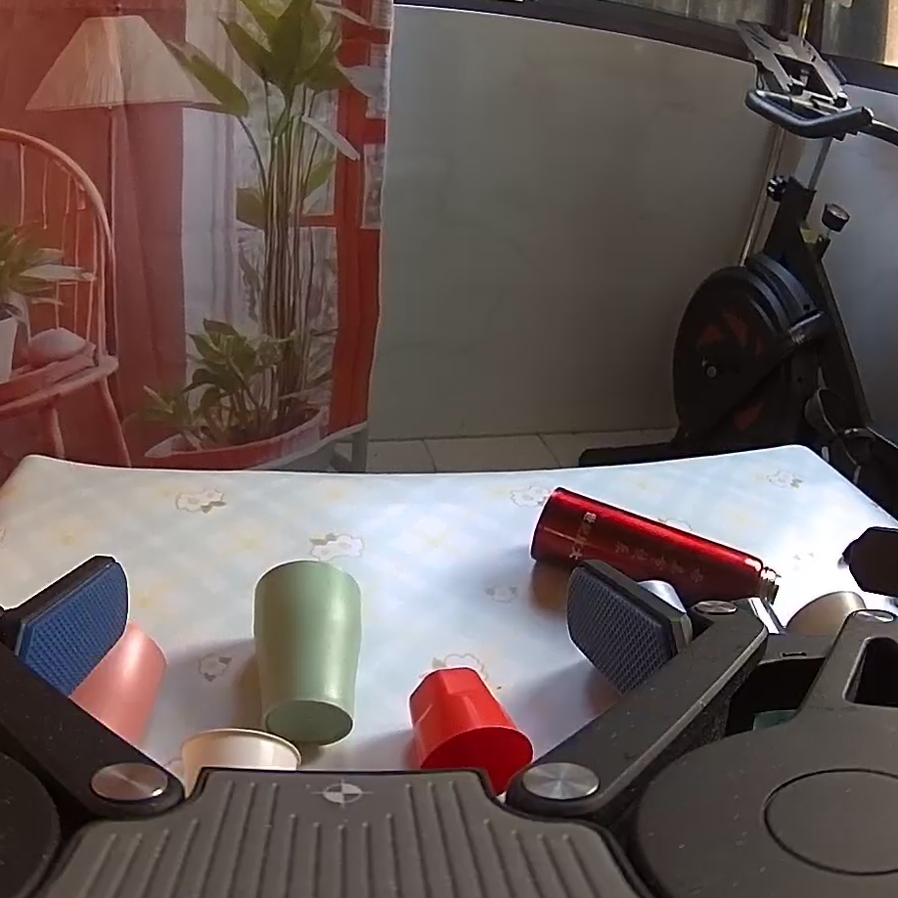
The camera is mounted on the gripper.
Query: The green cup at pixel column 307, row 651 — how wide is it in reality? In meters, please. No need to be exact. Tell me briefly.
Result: That'd be about 0.06 meters.
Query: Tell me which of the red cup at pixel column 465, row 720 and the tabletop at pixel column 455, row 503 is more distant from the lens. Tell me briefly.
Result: Farther: the tabletop
